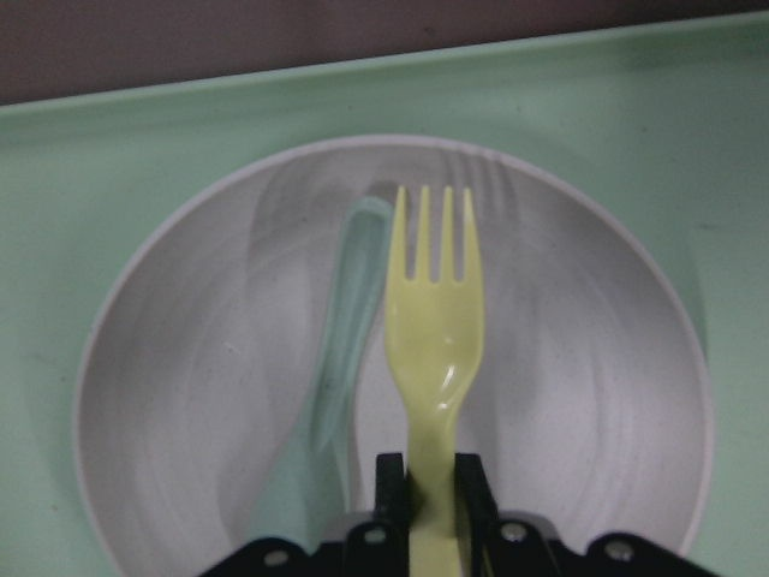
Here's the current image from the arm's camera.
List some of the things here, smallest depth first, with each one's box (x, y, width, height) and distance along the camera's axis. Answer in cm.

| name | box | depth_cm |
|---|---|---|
| light green tray | [0, 13, 769, 564] | 18.6 |
| white bowl | [76, 136, 637, 441] | 19.9 |
| light green plastic spoon | [248, 196, 145, 356] | 21.0 |

